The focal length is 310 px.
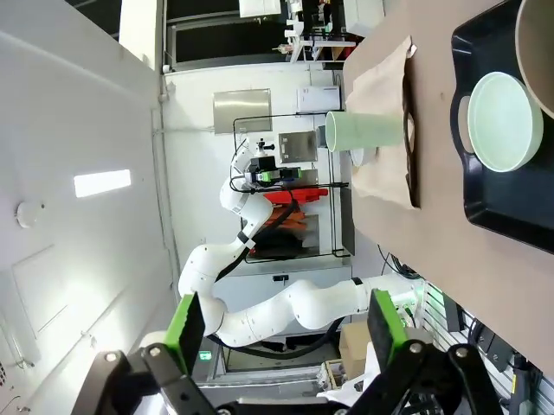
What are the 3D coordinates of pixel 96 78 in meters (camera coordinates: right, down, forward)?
(-1.798, -1.375, 2.510)

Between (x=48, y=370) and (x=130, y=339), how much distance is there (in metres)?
1.388

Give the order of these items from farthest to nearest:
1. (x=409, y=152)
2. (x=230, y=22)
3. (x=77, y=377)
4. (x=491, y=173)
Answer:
(x=230, y=22), (x=77, y=377), (x=409, y=152), (x=491, y=173)

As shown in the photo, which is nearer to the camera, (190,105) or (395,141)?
(395,141)

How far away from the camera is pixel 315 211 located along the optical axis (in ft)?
14.927

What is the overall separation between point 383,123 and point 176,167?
4.478m

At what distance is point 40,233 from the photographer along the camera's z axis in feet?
5.478

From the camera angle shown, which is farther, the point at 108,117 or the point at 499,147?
the point at 108,117

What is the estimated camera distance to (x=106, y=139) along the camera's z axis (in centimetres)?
276.4

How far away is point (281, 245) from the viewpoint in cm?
457.8

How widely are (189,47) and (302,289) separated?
4.476m

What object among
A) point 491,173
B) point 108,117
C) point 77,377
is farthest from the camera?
point 108,117

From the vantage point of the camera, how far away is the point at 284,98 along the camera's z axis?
14.422 ft

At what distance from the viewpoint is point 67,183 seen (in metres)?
2.072

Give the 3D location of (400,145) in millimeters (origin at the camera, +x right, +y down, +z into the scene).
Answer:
(269, -160, 647)

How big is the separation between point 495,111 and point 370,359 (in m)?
1.179

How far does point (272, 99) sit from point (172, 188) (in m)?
2.057

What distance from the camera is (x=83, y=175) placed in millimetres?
2326

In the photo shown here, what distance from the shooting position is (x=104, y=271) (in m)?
2.553

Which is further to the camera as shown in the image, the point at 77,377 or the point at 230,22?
the point at 230,22

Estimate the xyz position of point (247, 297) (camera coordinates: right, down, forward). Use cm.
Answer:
(-47.3, 119.4, 454.2)

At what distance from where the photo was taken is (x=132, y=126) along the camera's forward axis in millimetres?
3498

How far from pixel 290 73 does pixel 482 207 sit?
4470 mm
